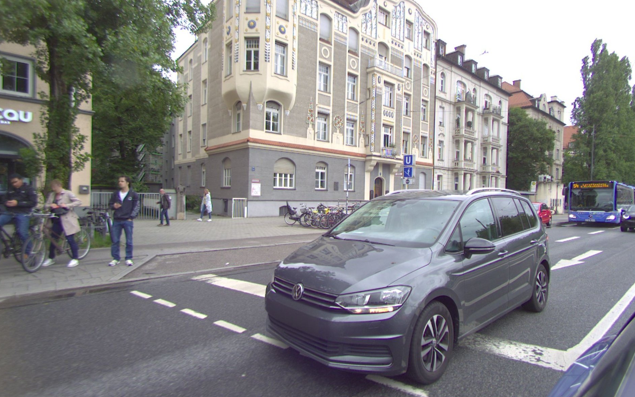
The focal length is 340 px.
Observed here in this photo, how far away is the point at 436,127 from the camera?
122 feet

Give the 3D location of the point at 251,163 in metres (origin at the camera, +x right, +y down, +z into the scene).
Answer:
(-4.36, -2.24, 22.26)

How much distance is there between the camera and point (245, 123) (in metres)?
22.5

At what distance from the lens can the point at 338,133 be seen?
27243mm

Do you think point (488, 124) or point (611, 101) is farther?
point (611, 101)

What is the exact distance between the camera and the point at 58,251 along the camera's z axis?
687 cm

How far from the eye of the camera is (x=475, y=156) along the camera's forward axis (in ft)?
134

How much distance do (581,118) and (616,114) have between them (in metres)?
4.22

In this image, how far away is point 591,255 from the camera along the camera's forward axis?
30.5 ft

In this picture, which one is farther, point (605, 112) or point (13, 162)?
point (605, 112)

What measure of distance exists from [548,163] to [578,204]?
42.2m

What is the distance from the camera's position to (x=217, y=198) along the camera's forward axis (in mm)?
25902

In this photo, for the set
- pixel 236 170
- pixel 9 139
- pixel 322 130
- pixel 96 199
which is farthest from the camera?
pixel 96 199

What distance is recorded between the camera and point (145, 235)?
39.7 ft

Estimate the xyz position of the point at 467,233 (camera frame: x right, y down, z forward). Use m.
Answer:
(1.77, 0.40, 4.00)

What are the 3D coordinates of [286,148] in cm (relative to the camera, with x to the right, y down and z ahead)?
(-222, -340, 2394)

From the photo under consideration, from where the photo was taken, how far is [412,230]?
15.6 ft

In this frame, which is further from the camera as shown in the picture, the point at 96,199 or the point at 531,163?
the point at 531,163

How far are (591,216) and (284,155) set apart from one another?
67.9ft

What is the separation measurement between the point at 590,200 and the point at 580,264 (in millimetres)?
20935

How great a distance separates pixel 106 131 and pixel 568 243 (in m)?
47.6

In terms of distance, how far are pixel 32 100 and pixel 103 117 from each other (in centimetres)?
3304

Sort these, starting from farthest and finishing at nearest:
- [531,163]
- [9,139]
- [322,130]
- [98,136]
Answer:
[531,163]
[98,136]
[322,130]
[9,139]
